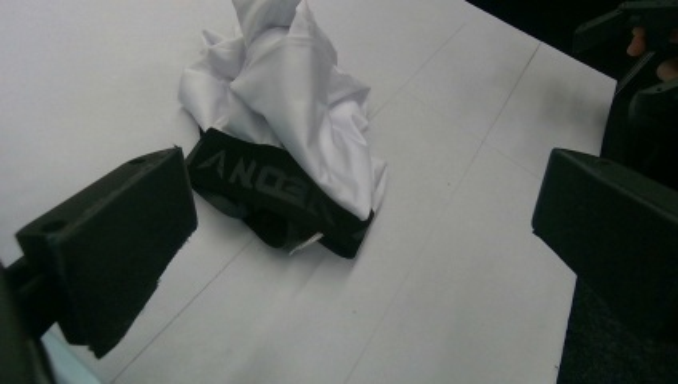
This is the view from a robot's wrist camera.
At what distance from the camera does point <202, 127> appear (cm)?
Approximately 24.0 centimeters.
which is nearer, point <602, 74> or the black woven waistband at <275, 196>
Should be the black woven waistband at <275, 196>.
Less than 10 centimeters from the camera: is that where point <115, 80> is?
Nope
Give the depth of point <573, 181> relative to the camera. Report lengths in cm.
About 7.7 centimeters.
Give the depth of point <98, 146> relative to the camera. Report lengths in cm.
About 22.5 centimeters.
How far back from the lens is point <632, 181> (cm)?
It's roughly 6.9 centimeters from the lens.
